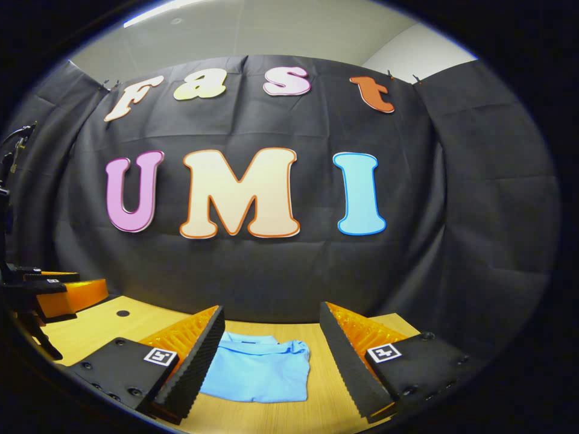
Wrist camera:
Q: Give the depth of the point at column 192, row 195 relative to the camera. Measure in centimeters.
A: Approximately 51.8 centimeters.
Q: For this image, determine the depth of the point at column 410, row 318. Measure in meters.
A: Approximately 0.579 meters.
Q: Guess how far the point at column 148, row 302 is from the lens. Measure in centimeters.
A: Approximately 49.6 centimeters.
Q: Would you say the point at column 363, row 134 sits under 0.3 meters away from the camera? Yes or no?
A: No.
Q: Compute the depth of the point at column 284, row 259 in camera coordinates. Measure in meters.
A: Approximately 0.536 meters.
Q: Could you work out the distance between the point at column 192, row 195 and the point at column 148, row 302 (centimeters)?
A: Approximately 48.7 centimeters.
